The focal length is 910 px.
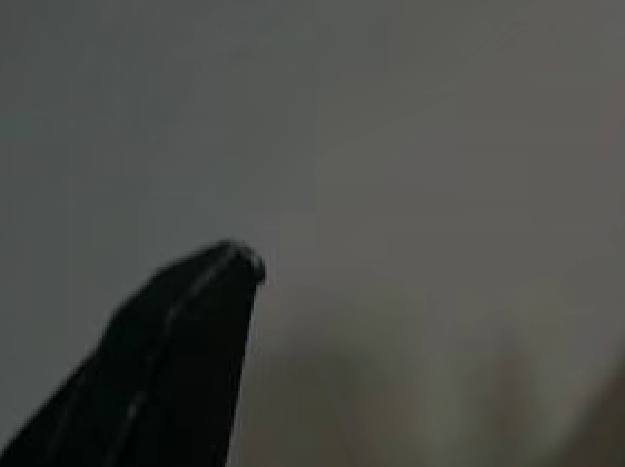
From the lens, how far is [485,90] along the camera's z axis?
0.353 metres

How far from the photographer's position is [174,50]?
0.424 metres

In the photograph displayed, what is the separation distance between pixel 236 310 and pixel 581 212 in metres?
0.229

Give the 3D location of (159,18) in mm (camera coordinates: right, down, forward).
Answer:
(-71, -101, 438)

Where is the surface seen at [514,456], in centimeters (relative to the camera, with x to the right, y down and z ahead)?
(6.3, 7.0, 28.3)

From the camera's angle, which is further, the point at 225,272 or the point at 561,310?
the point at 561,310

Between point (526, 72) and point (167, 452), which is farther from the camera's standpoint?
point (526, 72)

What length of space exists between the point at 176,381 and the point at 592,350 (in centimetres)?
22.7

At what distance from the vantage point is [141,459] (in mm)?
80

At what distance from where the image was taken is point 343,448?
30.4 cm

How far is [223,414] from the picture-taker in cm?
10.4

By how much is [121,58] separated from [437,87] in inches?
6.13

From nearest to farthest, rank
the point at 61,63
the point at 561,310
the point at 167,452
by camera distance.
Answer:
the point at 167,452 → the point at 561,310 → the point at 61,63

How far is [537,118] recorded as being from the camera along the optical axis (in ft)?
1.109

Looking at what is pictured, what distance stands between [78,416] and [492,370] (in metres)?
0.233

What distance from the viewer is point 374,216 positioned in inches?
13.46

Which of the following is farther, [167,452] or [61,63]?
[61,63]

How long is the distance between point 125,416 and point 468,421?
22.9 cm

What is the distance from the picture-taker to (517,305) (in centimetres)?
30.6

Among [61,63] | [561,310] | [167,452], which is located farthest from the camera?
[61,63]

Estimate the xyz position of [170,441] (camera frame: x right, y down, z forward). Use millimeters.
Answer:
(-12, 19, 86)

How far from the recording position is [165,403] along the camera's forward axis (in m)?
0.086
